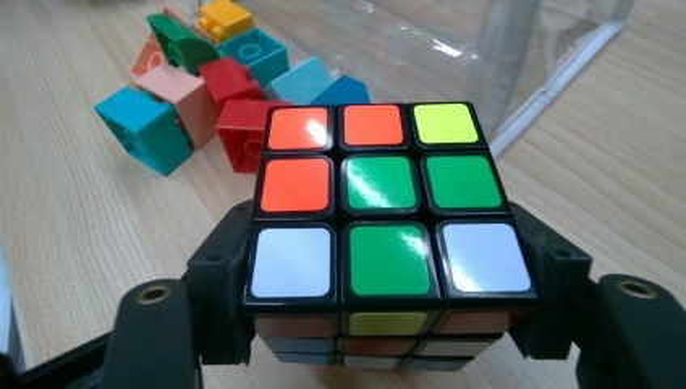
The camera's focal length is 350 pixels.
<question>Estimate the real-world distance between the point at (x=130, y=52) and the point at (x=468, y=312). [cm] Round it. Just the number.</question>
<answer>28</answer>
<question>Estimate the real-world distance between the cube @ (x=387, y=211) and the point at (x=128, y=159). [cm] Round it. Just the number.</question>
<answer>17</answer>
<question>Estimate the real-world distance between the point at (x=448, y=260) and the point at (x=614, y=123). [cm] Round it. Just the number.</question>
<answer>19</answer>
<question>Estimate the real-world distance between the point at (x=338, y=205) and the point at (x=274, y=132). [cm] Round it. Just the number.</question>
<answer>3</answer>
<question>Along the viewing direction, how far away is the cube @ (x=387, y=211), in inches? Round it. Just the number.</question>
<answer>3</answer>
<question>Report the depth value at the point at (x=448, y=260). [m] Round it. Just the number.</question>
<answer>0.07</answer>
